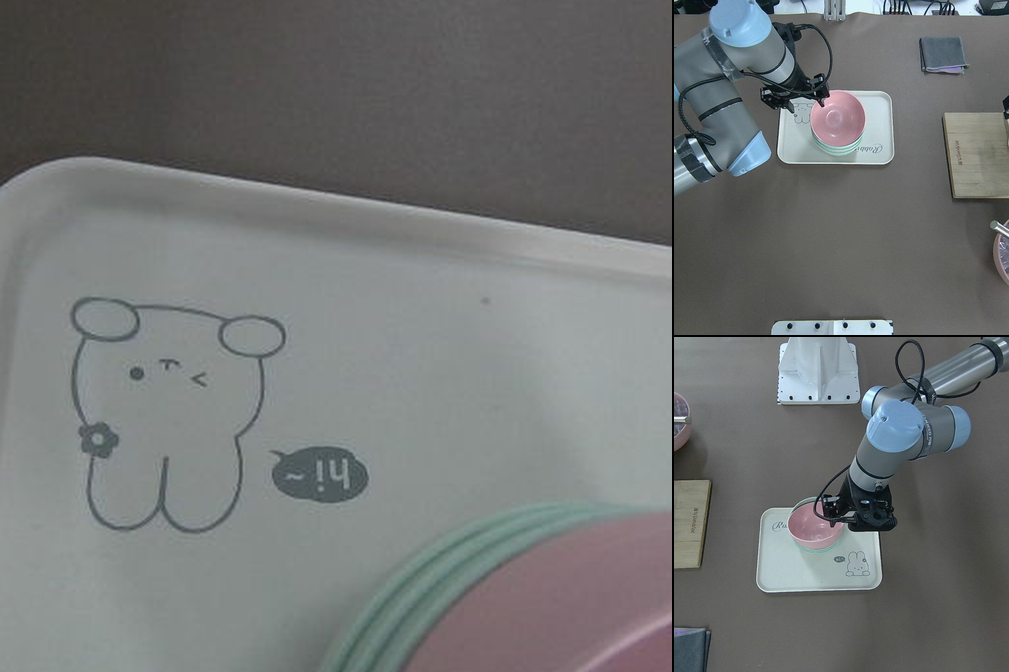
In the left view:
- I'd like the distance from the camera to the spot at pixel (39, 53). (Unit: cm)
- 26.0 cm from the camera.
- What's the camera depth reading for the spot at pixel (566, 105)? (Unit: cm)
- It's roughly 29.5 cm from the lens.
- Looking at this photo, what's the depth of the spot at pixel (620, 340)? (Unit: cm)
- Estimated at 28.9 cm.
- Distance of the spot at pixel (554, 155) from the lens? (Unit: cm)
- Approximately 29.2 cm.
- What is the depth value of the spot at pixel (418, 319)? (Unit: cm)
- Maybe 27.5 cm.
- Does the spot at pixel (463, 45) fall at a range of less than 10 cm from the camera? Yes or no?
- no
